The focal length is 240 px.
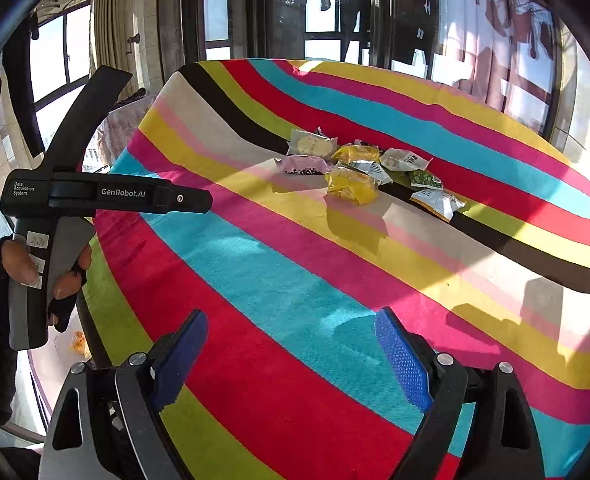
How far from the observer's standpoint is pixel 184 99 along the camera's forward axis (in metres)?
0.35

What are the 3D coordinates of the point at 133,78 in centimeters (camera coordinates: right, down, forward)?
(-154.8, -158.4, 146.4)

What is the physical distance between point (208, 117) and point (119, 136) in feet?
5.00

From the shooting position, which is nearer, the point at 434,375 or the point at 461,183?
the point at 434,375

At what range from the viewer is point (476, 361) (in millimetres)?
126

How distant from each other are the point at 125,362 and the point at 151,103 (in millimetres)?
1958

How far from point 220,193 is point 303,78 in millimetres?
385

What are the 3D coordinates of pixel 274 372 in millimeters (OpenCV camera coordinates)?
(-13, 84, 133)

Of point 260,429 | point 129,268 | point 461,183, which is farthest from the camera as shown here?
point 461,183

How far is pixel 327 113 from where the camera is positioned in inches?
16.56

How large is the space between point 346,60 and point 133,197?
80.44 inches

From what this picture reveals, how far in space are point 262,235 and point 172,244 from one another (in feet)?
0.31

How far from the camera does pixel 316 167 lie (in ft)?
1.03

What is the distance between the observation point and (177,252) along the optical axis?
21.0 centimetres

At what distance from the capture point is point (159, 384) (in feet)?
0.19

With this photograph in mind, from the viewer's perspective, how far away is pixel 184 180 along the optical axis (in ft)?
1.03

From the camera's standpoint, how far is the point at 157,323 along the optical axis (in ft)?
0.50

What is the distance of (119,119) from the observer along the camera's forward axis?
1180mm

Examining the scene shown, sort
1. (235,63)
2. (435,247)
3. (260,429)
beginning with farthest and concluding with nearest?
(235,63) > (435,247) > (260,429)

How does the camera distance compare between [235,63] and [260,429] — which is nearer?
[260,429]

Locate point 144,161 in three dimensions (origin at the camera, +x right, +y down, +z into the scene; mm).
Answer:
(-280, -150, 357)

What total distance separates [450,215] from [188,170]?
0.38 meters

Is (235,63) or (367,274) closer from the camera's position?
(367,274)
